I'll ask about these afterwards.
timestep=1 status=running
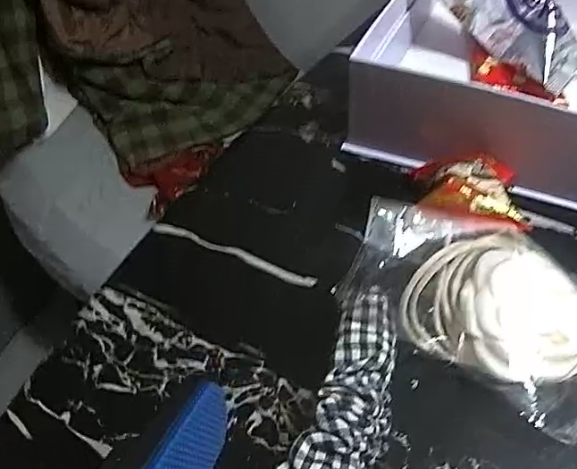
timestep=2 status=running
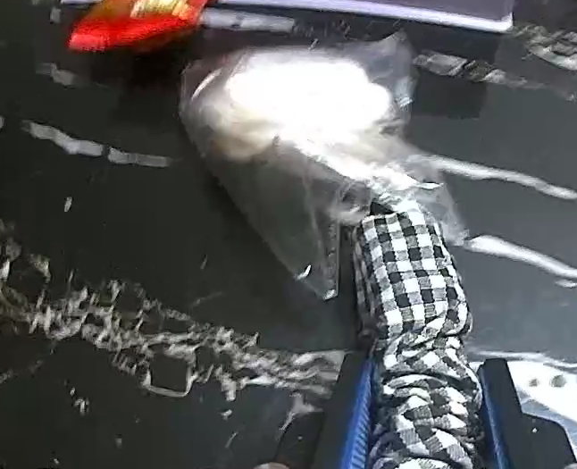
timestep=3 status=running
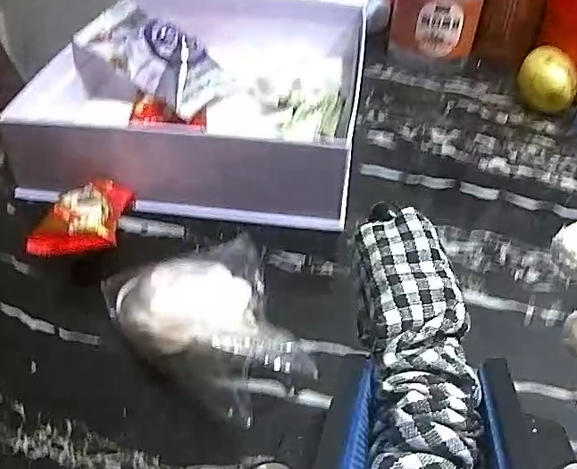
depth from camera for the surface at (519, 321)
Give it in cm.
27.5 centimeters
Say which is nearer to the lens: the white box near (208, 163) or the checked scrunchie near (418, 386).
the checked scrunchie
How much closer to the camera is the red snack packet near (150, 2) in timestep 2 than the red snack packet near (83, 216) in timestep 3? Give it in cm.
9.3 centimeters
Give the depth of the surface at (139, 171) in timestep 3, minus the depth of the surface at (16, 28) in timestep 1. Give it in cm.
-26.1 centimeters
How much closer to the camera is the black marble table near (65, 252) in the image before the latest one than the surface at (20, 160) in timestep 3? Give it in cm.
15.6 centimeters
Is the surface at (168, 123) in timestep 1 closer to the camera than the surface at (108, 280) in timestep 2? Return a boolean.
false
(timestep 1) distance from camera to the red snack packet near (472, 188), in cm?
22.2 centimeters
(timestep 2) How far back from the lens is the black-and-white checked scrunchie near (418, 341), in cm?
11.2 centimeters
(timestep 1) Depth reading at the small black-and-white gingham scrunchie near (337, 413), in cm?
17.1 centimeters
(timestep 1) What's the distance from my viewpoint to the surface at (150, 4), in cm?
73.5 centimeters
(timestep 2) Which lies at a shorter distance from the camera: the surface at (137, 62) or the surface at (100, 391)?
the surface at (100, 391)
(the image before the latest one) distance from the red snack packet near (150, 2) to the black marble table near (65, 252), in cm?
9.3 centimeters
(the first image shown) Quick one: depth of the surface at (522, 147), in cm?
24.8 centimeters
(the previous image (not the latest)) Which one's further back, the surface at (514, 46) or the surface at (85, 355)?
the surface at (514, 46)
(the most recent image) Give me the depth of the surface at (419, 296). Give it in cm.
12.0 centimeters
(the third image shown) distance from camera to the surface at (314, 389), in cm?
24.7 centimeters
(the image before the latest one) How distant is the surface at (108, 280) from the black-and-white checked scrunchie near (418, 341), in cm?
9.7 centimeters
